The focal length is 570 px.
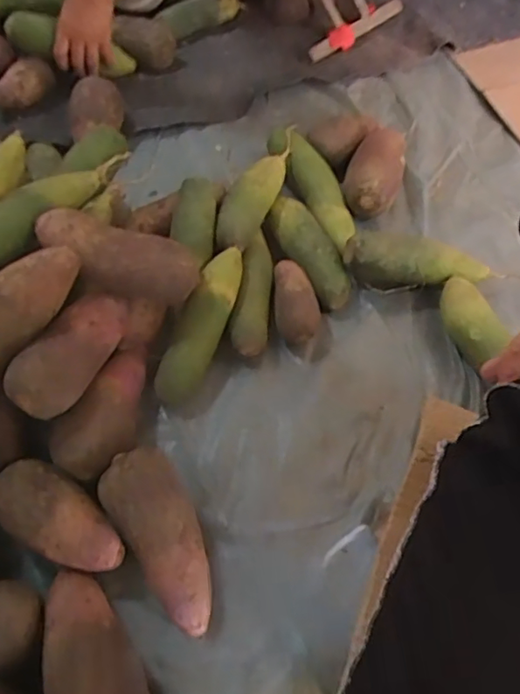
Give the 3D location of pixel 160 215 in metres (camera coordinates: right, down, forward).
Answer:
(-0.127, -0.167, 0.722)

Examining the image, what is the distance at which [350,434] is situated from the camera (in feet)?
2.128

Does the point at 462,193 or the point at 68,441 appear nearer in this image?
the point at 68,441

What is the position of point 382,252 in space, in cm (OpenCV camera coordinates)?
(14.8, -11.4, 68.6)

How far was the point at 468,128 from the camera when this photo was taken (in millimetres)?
943

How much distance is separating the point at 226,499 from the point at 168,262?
0.258 meters

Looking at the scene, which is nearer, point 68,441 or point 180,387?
point 68,441

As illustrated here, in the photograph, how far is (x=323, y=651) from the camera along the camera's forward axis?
0.521 meters

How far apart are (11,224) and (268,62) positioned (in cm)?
63.0

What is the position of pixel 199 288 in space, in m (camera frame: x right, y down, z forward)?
(-0.069, -0.067, 0.646)

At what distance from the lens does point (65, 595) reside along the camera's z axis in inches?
19.91

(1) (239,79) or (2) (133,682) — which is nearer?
(2) (133,682)

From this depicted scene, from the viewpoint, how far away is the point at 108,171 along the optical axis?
656 mm

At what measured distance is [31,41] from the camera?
0.864 meters

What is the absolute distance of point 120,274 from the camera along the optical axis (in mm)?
599

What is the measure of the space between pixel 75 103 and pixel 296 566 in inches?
27.34

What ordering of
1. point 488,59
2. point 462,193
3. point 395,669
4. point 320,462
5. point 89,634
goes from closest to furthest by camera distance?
1. point 395,669
2. point 89,634
3. point 320,462
4. point 462,193
5. point 488,59

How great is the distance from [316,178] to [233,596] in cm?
52.8

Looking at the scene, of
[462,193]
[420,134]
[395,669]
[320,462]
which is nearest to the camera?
[395,669]

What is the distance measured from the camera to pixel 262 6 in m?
1.080

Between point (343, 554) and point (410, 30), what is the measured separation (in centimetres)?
103.5

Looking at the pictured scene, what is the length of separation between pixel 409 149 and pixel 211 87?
34.8 centimetres

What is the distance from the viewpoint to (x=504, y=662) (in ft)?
0.764
